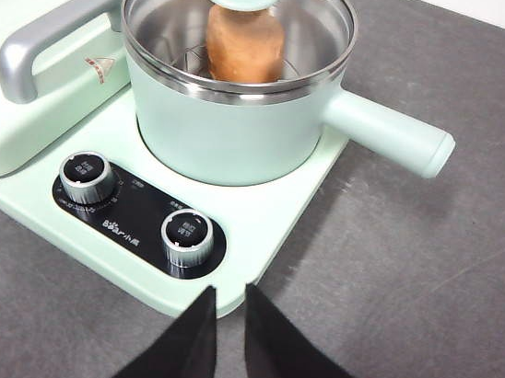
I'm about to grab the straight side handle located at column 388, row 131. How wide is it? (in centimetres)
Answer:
2.8 cm
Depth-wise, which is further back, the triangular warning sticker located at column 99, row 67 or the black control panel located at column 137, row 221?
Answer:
The triangular warning sticker
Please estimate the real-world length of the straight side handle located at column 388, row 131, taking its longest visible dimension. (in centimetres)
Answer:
8.1 cm
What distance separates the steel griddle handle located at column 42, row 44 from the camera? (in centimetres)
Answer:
28.5 cm
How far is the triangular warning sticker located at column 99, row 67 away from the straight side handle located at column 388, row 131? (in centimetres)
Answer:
22.2 cm
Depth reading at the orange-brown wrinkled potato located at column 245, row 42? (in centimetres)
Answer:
27.6 cm
